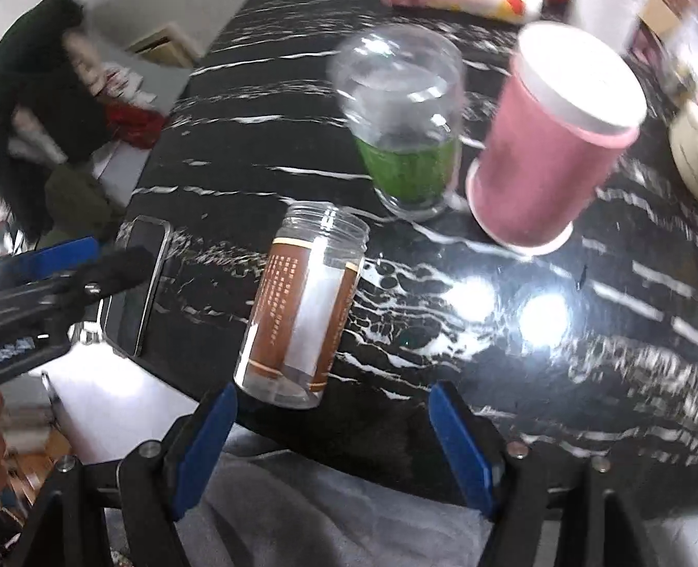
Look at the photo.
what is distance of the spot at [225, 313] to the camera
259 millimetres

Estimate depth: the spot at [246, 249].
264 millimetres

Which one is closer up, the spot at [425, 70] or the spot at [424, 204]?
The spot at [425, 70]

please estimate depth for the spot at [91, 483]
53 millimetres

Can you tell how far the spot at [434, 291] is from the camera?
220 millimetres

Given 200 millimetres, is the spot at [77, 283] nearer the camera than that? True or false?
True

